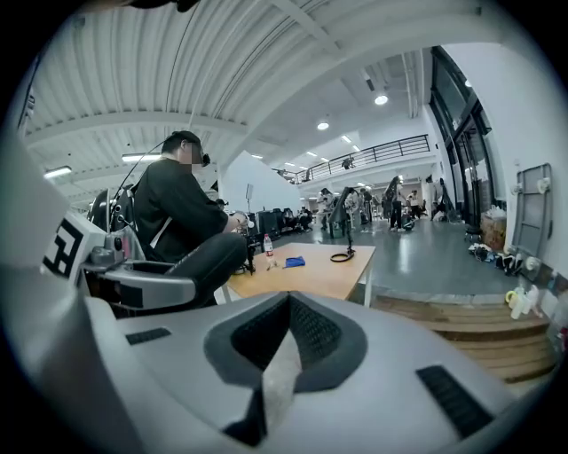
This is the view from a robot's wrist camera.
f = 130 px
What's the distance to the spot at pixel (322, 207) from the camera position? Looks like 406.9 cm.
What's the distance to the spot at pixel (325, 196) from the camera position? Looks like 392.4 cm.
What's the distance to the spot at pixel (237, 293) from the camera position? Looks like 65.9 cm.
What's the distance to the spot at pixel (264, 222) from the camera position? Looks like 433.0 cm.
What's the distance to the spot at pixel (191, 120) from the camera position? Looks like 136.5 cm.
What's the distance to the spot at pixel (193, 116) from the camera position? Looks like 148.2 cm.
